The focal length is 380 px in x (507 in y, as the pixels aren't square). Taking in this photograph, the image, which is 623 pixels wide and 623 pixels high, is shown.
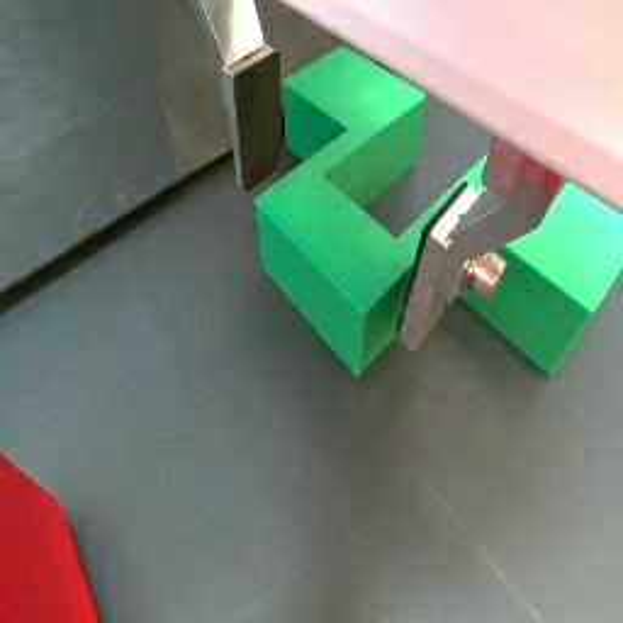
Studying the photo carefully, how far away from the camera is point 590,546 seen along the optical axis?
4.58 inches

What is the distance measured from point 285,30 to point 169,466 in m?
0.188

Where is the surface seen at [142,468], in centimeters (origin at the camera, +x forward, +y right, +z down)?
(13.3, -5.7, 4.1)

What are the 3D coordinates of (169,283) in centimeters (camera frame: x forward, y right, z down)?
(17.4, -6.2, -1.1)

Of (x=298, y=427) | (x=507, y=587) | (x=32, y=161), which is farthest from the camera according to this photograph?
(x=32, y=161)

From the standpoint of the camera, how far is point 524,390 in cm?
14.2

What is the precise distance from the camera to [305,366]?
15.0cm

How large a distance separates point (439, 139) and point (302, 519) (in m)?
0.177

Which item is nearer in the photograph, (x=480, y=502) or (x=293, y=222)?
(x=480, y=502)

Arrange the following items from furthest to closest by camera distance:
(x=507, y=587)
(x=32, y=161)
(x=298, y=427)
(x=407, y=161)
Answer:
1. (x=407, y=161)
2. (x=32, y=161)
3. (x=298, y=427)
4. (x=507, y=587)

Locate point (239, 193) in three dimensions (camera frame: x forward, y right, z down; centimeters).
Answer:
(20.3, -3.4, -4.8)

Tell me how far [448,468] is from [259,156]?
119 mm

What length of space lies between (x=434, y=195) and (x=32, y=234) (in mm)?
191

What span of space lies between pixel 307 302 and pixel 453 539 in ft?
0.264

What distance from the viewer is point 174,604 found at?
4.43 inches

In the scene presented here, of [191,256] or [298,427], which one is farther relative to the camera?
[191,256]

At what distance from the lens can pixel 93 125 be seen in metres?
0.177

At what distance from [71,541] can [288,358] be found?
8.4 cm

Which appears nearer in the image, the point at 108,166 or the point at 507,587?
the point at 507,587

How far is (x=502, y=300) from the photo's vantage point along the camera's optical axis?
14.7 centimetres

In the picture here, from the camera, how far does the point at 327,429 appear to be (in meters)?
0.138

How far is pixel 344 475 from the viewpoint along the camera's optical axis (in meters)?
0.130

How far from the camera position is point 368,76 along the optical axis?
198 millimetres
